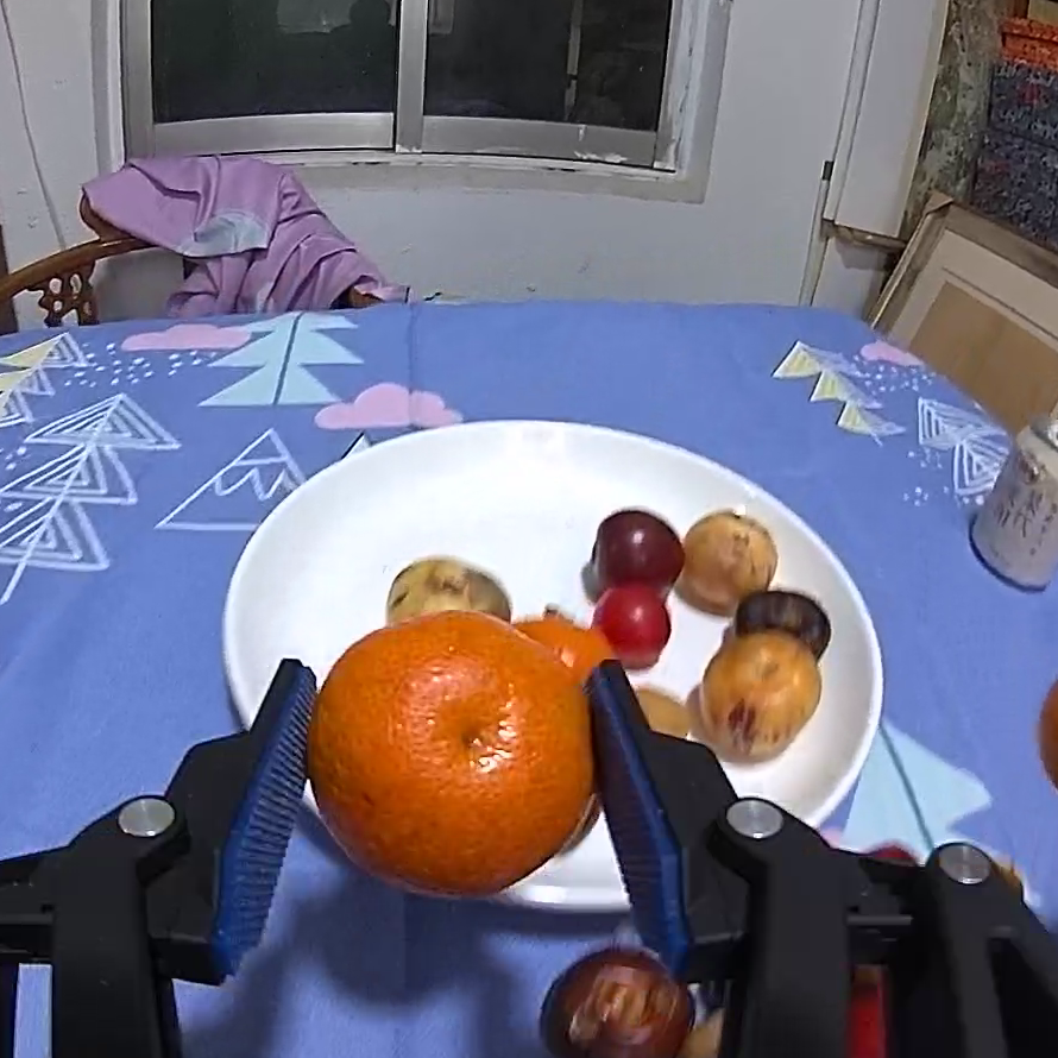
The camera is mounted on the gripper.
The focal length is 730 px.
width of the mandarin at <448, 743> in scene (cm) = 4
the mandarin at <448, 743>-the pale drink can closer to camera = mandarin
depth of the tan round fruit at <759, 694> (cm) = 23
